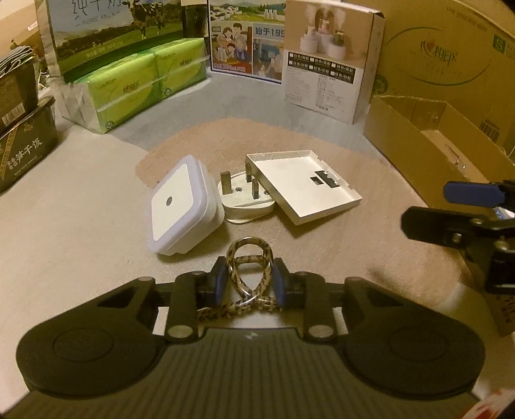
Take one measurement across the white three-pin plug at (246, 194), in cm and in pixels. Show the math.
Real size ≈ 4.7 cm
Endpoints: (241, 172), (252, 221)
Size in the image = √((252 - 241)² + (221 - 172)²) = 50 px
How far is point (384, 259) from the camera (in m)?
0.180
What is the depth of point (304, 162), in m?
0.253
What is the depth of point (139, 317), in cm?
6.7
